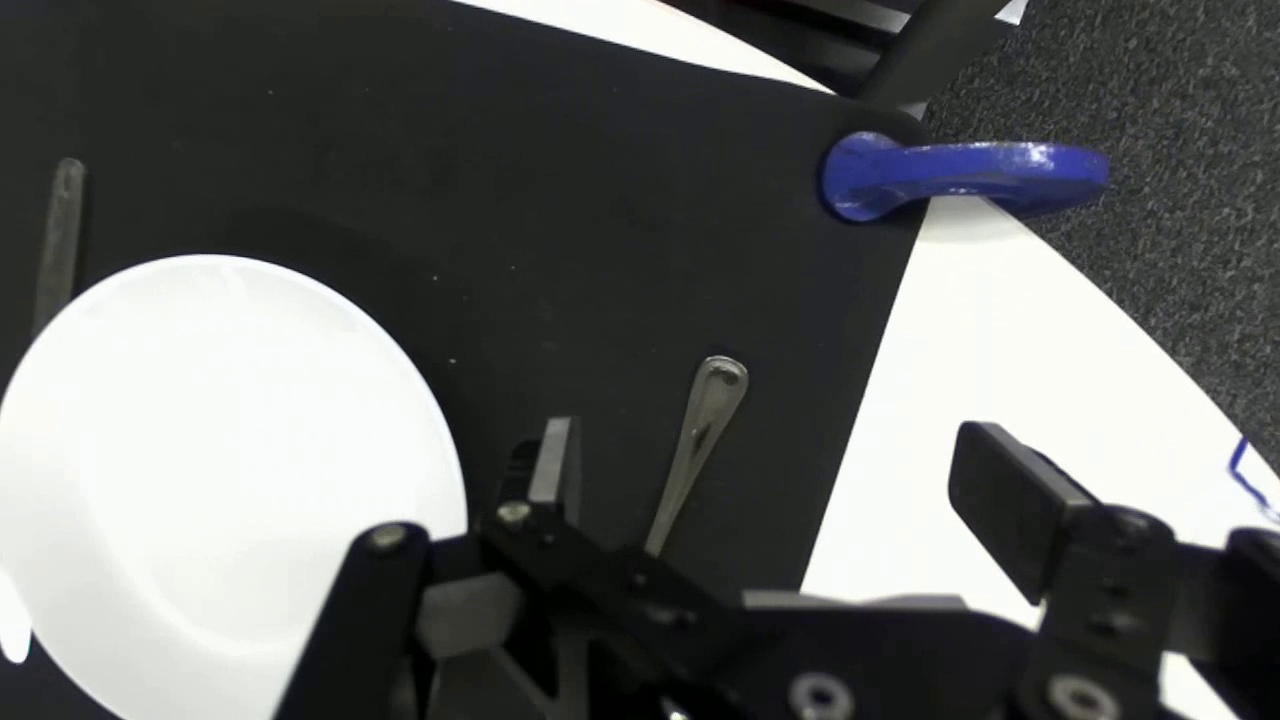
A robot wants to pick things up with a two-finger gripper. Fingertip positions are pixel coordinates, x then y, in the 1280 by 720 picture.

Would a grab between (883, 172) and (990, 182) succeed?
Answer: No

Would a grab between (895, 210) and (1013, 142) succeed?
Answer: No

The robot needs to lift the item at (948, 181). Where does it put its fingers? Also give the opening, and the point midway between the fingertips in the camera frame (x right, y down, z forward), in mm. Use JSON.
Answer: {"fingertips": [[953, 116], [959, 236]], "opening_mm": 39, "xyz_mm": [108, -60, 227]}

